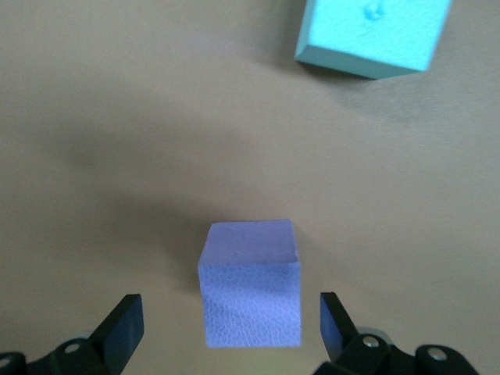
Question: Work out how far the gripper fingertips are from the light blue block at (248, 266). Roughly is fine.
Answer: roughly 2 centimeters

